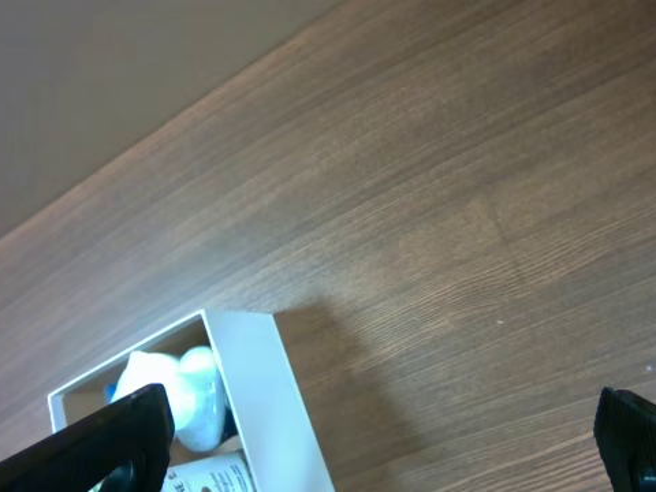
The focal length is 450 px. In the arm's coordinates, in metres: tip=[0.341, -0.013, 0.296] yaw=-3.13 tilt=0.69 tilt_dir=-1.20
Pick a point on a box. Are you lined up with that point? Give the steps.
Box: at (276, 439)
Going straight down, the gripper lands at: (497, 357)
Error right in the image ≈ -0.178 m
Error up in the image ≈ -0.067 m
Image right, in the arm's axes = (cos(yaw), sin(yaw)) = (cos(-3.13), sin(-3.13)) = (-1.000, -0.012)
Image up, in the arm's axes = (-sin(yaw), cos(yaw)) = (0.012, -1.000)
Move = error right * image right + error up * image up = -0.178 * (-1.000, -0.012) + (-0.067) * (0.012, -1.000) = (0.177, 0.069) m
Target = tip + move = (0.341, -0.013) + (0.177, 0.069) = (0.518, 0.056) m
Length of the move = sqrt(0.177^2 + 0.069^2) = 0.190 m
Lined up (within 0.02 m)? 0.190 >= 0.02, so no
